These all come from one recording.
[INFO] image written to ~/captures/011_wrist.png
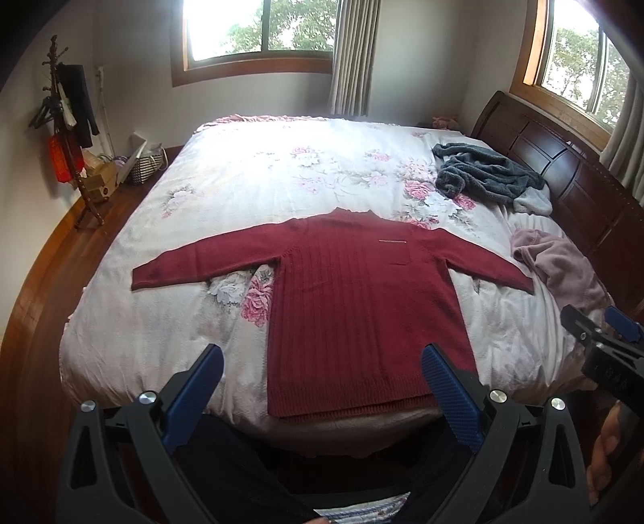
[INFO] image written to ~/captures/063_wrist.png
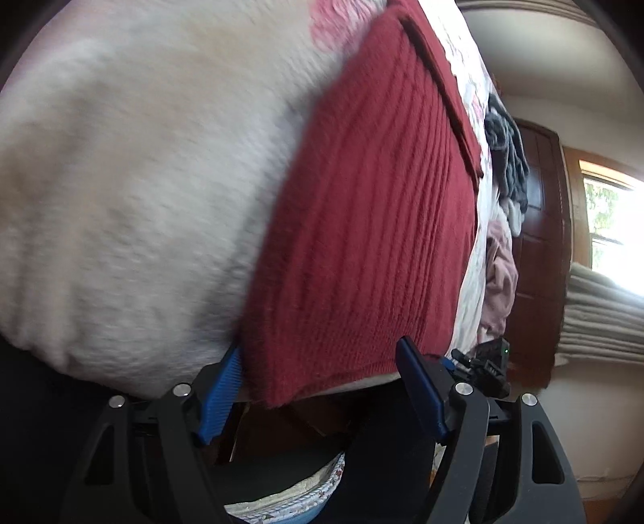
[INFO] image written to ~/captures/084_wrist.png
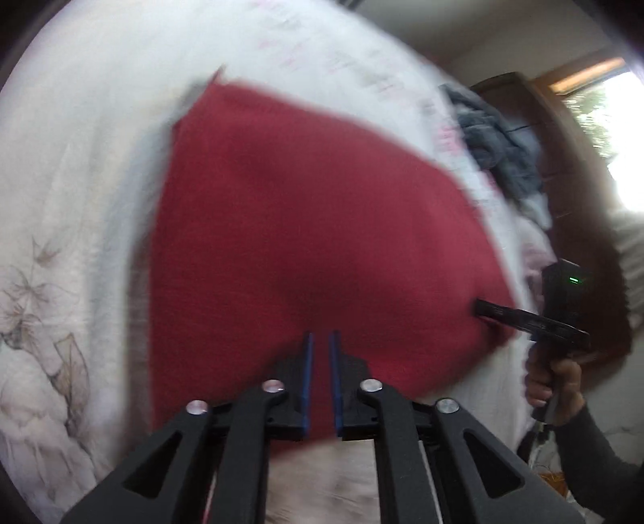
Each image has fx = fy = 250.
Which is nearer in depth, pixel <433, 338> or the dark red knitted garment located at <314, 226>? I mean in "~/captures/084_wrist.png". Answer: the dark red knitted garment located at <314, 226>
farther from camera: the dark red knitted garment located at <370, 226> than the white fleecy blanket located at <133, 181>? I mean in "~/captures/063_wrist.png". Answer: yes
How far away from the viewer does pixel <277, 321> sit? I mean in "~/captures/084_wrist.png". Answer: 12 cm
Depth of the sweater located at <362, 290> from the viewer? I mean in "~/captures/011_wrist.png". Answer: 59 cm
